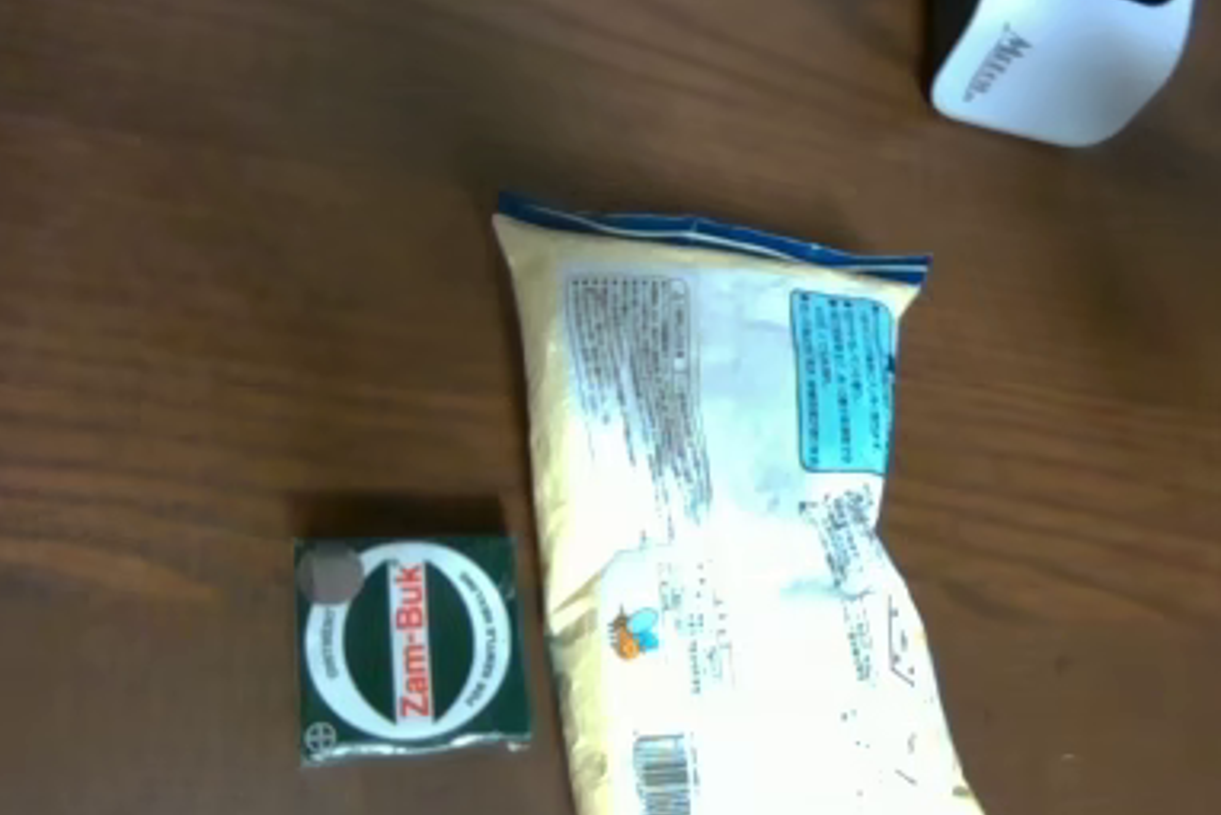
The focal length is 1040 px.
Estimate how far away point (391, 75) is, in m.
0.34
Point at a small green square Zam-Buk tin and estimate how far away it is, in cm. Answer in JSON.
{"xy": [410, 602], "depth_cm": 29.5}
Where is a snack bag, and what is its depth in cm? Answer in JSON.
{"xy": [765, 759], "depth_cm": 30.6}
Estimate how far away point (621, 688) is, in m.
0.31
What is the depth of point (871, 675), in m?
0.31
